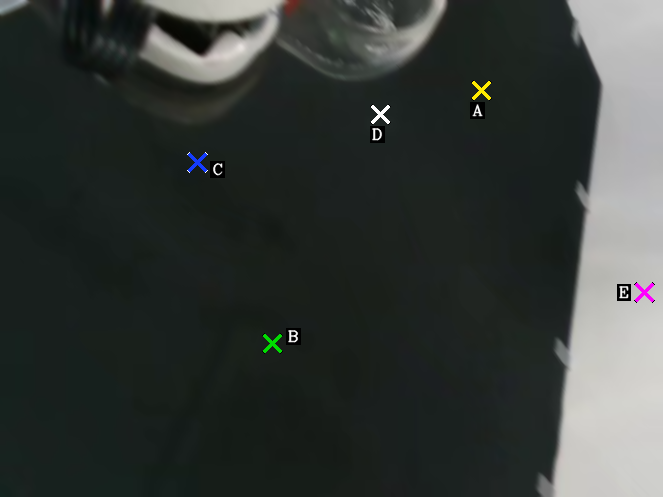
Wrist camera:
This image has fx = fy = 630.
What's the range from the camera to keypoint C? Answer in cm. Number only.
38.1

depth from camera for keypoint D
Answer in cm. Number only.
53.9

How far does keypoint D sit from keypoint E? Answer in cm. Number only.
45.4

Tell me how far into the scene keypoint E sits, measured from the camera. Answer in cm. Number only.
78.6

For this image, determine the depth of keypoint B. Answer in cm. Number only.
41.3

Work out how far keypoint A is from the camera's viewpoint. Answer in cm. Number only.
69.6

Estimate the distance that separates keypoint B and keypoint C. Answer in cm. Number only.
12.6

